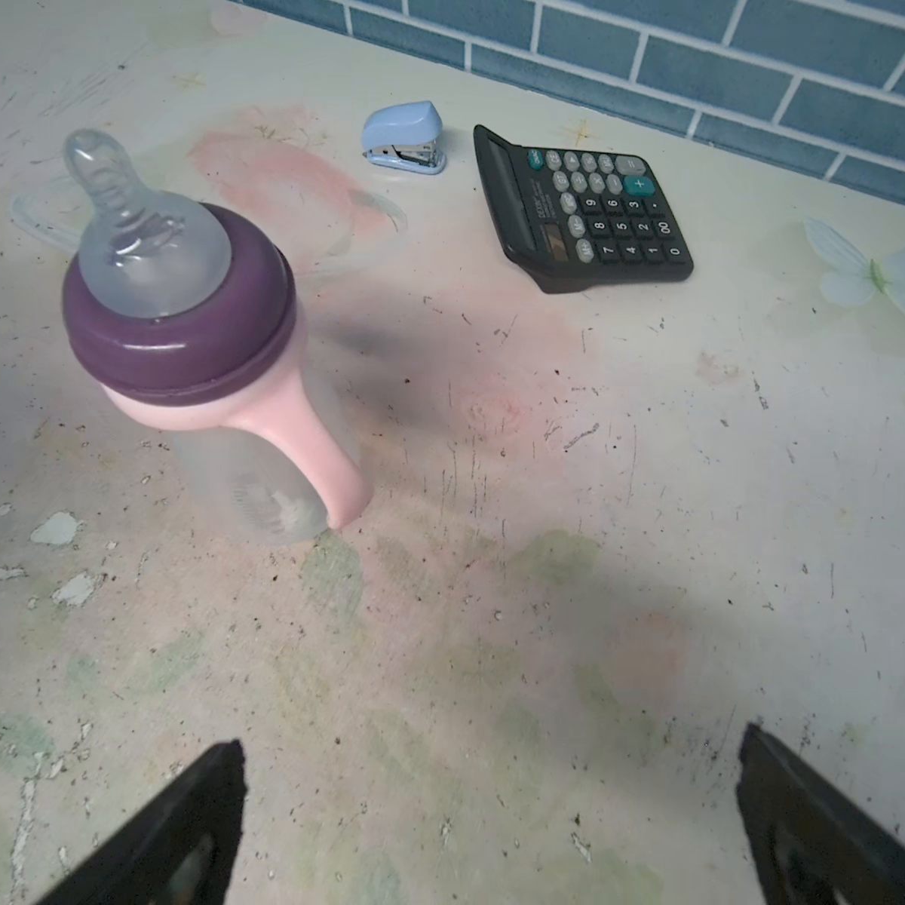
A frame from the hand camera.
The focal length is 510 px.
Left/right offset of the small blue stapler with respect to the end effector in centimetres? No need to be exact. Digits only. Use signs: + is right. -6
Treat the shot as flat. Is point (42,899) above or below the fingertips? below
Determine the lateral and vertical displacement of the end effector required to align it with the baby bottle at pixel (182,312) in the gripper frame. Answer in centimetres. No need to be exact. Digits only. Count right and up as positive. [-9, 6]
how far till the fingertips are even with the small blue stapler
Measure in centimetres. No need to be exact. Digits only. 38
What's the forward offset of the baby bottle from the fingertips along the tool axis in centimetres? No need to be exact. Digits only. 9
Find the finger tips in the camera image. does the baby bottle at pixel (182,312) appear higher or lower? higher
